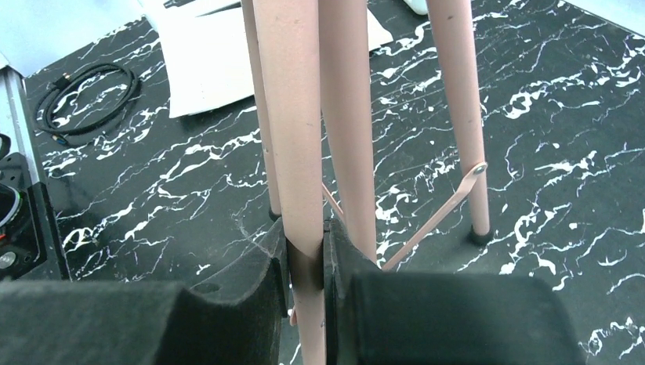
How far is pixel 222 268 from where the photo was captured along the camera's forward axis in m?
0.349

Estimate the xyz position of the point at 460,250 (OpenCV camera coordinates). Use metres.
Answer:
(0.130, 0.064, 0.316)

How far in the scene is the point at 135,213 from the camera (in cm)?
40.1

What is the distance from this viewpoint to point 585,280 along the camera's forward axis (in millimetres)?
286

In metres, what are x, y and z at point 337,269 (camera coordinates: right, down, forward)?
(0.004, 0.022, 0.086)

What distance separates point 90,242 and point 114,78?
0.918 ft

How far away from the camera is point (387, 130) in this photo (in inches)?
15.64

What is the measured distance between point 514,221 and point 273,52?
12.38 inches

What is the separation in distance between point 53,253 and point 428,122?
462 mm

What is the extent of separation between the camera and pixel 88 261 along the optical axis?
0.380m

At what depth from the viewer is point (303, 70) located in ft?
0.286

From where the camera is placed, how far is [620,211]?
1.009 ft

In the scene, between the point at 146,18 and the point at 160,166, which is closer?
the point at 160,166

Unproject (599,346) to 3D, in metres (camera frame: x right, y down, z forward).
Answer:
(0.218, 0.129, 0.262)

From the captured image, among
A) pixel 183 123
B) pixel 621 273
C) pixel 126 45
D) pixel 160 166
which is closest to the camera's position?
pixel 621 273

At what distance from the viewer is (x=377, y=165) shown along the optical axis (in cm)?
37.6

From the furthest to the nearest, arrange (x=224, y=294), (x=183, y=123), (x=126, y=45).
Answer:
(x=126, y=45) > (x=183, y=123) > (x=224, y=294)

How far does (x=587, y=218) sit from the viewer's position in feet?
1.017

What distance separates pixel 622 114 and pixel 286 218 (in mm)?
419

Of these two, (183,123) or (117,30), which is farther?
(117,30)

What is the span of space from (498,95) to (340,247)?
37.5 centimetres

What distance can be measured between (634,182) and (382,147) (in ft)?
0.798

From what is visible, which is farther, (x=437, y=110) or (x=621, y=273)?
(x=437, y=110)
